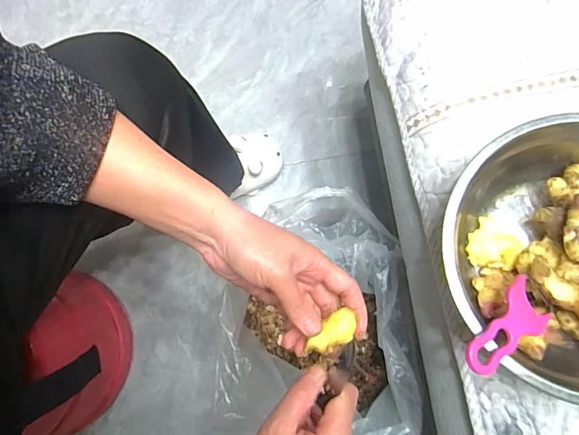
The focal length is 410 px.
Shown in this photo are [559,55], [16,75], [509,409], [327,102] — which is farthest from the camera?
[327,102]

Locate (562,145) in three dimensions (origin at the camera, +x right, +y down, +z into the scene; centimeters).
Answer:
(24.4, -6.4, 36.3)

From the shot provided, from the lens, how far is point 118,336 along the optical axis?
2.359 feet

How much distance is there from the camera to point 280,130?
84.7 centimetres

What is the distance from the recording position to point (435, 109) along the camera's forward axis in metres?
0.42

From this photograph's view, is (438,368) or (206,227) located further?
(438,368)

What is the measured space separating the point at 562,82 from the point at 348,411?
0.37m

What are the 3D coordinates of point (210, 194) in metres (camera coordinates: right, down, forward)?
(-0.062, -0.018, 0.319)

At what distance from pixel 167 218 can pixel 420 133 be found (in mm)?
271

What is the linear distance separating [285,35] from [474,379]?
0.77 metres

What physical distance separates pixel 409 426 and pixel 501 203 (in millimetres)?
326

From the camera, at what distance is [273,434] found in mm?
297

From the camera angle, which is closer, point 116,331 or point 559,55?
point 559,55

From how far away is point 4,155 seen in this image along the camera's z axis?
27.7 centimetres

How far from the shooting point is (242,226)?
12.32 inches

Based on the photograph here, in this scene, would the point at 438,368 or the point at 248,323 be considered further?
the point at 248,323

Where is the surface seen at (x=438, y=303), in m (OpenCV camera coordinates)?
(0.154, 0.089, 0.418)

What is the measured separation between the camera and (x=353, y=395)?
1.024 feet

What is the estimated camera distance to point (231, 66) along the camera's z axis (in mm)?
875

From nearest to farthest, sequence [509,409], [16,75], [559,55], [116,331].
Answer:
[16,75] → [509,409] → [559,55] → [116,331]

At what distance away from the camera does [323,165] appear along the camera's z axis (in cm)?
83.6

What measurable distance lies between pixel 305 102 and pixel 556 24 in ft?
1.67

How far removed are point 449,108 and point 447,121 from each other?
0.52 inches
